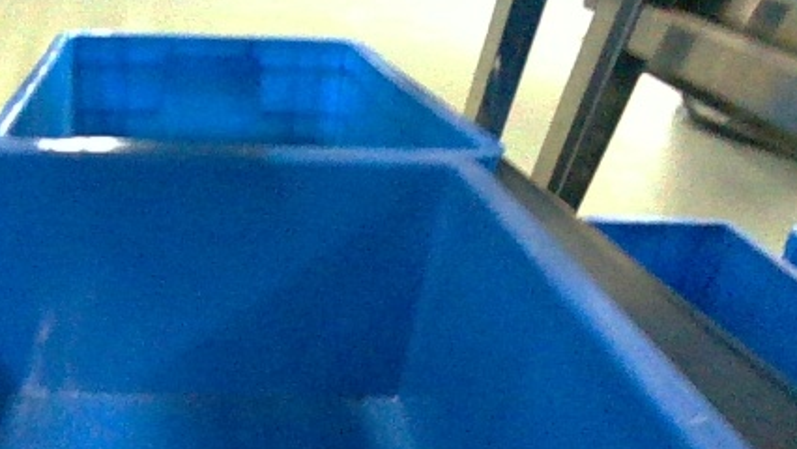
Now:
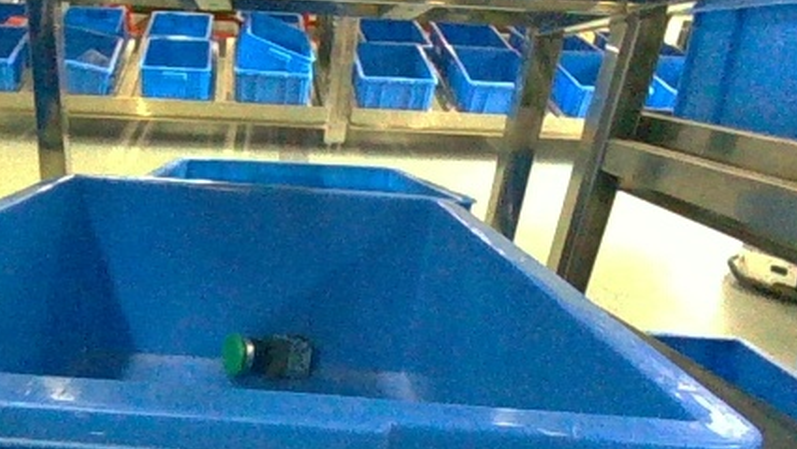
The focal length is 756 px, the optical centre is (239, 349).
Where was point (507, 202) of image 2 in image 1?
[501, 91]
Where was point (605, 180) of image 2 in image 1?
[626, 62]
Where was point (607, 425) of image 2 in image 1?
out of view
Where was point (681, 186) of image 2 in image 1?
[753, 92]
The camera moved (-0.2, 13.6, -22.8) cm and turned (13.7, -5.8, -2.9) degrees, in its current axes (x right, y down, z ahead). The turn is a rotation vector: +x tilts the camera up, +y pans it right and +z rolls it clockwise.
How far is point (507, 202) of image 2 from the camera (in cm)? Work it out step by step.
In image 1: (501, 91)
Lens distortion: small
With the camera's turn undone = (501, 91) rotated by (-13.7, 5.8, 2.9) degrees = (583, 290)
Parallax in y = 290 - 202 = 88 px
Pixels from centre = 290 - 349 = -59 px
Depth = (focal length * move down - pixels from centre * move ahead) / parallax = (756 * 13.6 - (-59) * (-22.8)) / 88 = (10281.6 - 1345.2) / 88 = 8936.4 / 88 = 101.5 cm
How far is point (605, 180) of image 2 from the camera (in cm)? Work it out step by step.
In image 1: (626, 62)
Lens distortion: small
With the camera's turn undone = (626, 62) rotated by (-13.7, 5.8, 2.9) degrees = (712, 266)
Parallax in x = 712 - 605 = 107 px
Pixels from centre = 712 - 239 = 473 px
Depth = (focal length * move right - pixels from centre * move ahead) / parallax = (756 * (-0.2) - 473 * (-22.8)) / 107 = (-151.2 - (-10784.4)) / 107 = 10633.2 / 107 = 99.4 cm
